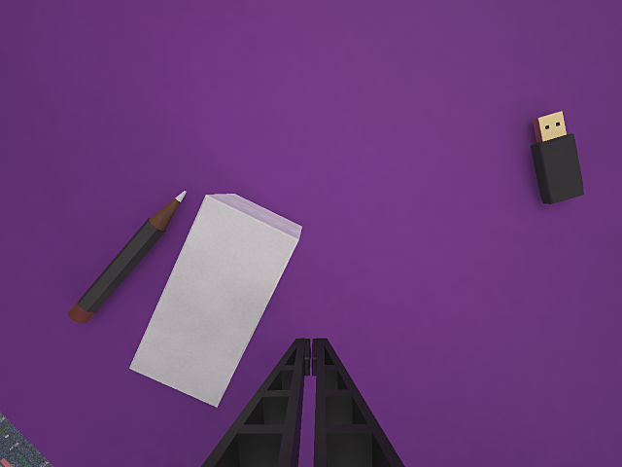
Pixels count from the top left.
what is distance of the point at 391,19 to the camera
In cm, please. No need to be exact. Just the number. 16
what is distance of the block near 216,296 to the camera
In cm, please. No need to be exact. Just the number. 13
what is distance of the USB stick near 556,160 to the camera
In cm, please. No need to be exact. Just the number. 16
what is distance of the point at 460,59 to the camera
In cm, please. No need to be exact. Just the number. 16
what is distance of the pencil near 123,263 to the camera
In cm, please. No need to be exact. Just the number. 16
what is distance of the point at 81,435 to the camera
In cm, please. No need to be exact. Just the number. 19
